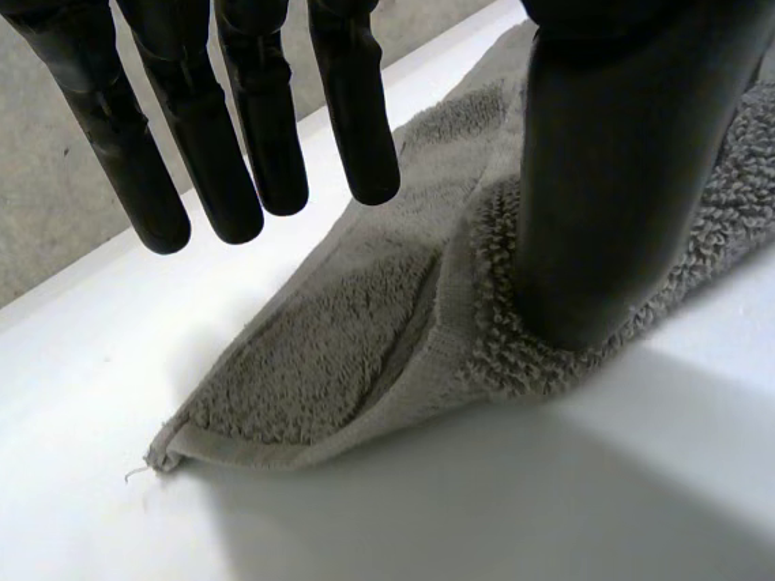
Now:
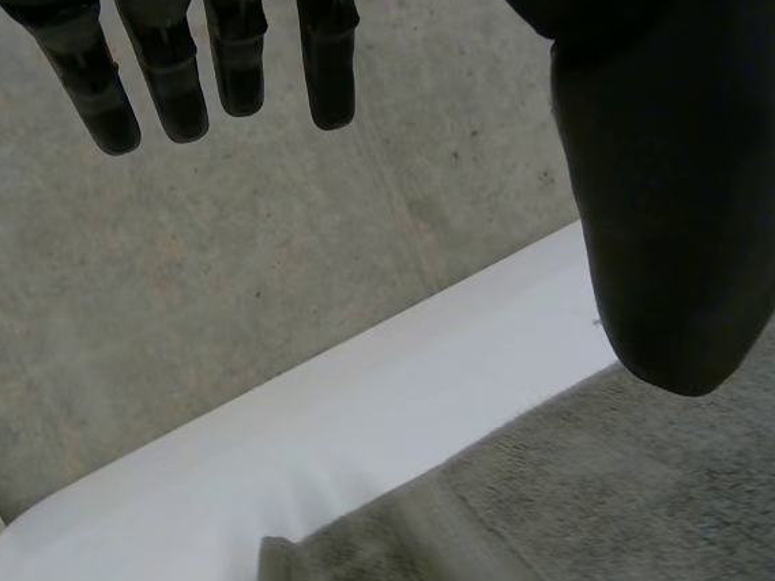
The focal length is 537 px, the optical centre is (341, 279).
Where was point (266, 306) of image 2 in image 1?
[78, 164]
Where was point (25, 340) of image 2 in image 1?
out of view
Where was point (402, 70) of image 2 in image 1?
out of view
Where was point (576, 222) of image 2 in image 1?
[420, 46]
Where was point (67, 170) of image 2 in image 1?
out of view
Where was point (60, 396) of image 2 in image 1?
out of view
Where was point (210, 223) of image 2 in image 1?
out of view
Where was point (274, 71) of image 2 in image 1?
out of view
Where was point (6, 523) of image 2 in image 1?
out of view
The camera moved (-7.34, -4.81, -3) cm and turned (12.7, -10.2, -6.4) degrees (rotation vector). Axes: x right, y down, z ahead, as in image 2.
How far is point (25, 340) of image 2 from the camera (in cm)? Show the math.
Same point in image 1: out of view, so can't triangulate
Depth ≈ 58.5 cm
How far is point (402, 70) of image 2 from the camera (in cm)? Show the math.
Same point in image 1: out of view, so can't triangulate
Depth ≈ 67.4 cm
